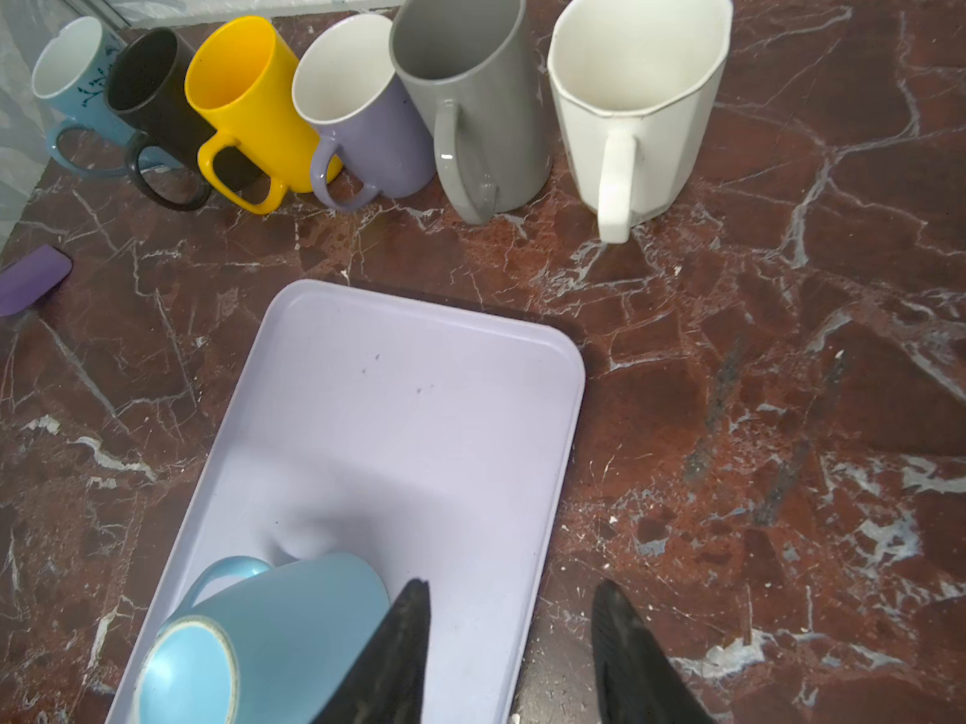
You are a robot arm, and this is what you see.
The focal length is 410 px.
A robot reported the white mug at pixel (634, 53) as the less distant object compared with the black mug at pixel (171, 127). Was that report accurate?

Yes.

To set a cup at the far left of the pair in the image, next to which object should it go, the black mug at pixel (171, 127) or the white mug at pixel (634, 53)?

The black mug.

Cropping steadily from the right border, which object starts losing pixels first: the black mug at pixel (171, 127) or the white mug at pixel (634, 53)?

The white mug.

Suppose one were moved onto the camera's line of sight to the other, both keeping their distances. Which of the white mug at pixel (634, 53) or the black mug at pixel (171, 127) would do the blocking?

The white mug.

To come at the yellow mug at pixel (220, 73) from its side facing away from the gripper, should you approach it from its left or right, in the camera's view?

Left.

